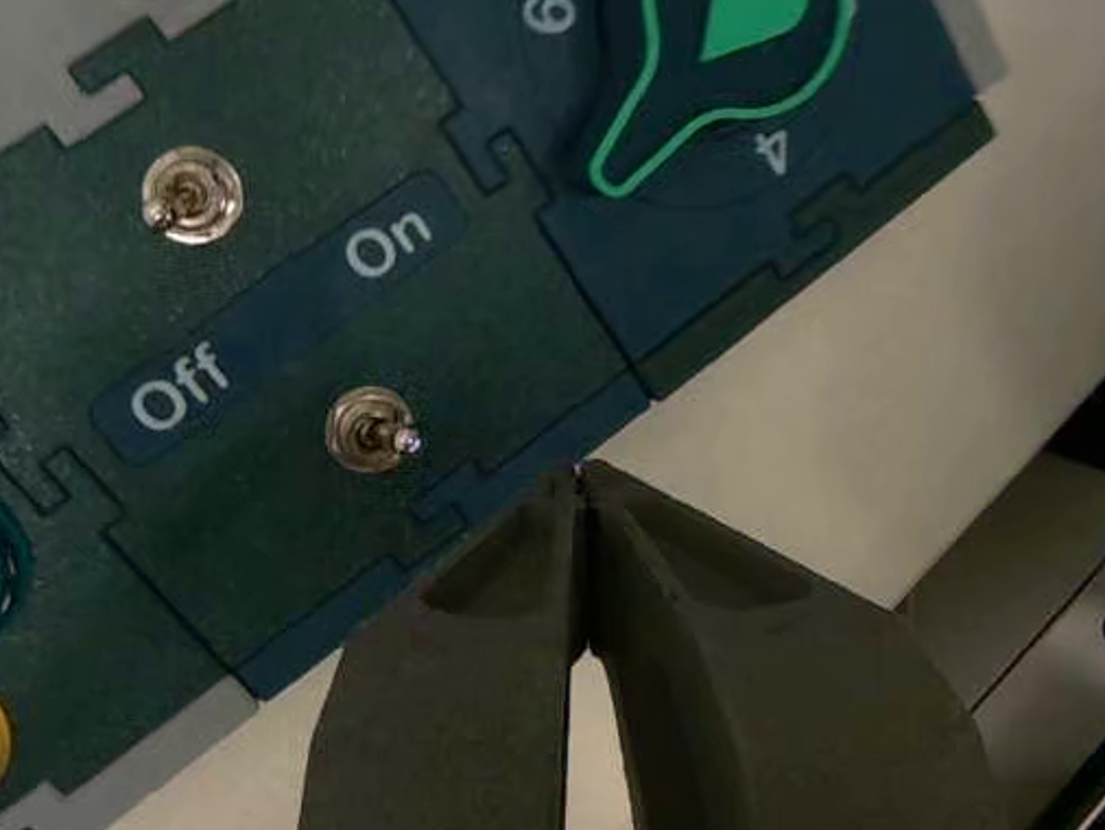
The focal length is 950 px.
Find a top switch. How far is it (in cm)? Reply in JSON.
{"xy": [188, 197], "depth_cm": 18.5}
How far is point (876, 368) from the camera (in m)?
0.32
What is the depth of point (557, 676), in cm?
7.7
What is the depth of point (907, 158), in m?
0.23
